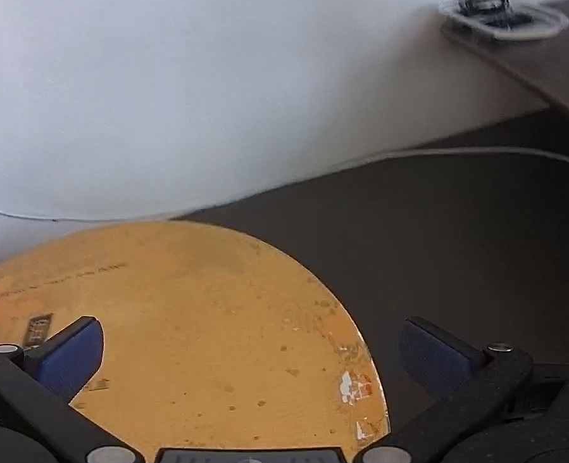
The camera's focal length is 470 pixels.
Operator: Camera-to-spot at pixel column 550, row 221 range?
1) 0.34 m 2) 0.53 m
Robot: 1)
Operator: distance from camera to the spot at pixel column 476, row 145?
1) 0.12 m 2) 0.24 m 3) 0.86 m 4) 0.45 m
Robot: 4)
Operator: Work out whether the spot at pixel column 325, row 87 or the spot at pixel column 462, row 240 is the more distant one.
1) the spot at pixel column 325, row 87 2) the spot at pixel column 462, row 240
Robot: 1)
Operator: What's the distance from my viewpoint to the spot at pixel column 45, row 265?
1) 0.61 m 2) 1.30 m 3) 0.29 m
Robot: 3)
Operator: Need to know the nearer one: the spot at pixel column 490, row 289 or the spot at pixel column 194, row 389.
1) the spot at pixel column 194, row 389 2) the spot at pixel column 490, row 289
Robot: 1)
